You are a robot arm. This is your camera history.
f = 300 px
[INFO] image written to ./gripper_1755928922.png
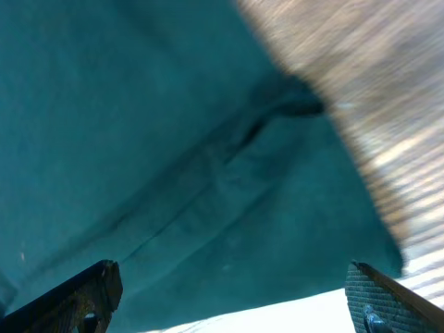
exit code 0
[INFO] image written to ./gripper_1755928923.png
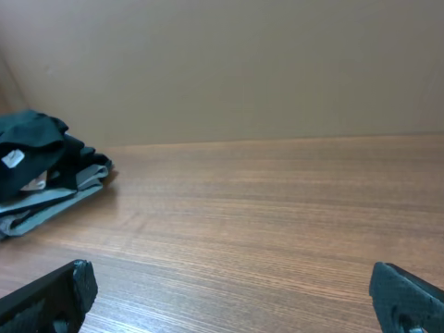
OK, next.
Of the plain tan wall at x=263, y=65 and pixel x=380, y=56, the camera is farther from the plain tan wall at x=263, y=65.
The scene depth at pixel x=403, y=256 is 303 millimetres.
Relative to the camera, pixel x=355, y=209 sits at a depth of 387 millimetres.
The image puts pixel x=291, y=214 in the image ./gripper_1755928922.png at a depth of 151 millimetres.
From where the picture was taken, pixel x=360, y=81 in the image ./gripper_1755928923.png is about 521 millimetres away.
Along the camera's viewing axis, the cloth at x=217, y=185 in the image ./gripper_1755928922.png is 162 millimetres out.
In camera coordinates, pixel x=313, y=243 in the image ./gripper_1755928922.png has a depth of 152 millimetres.
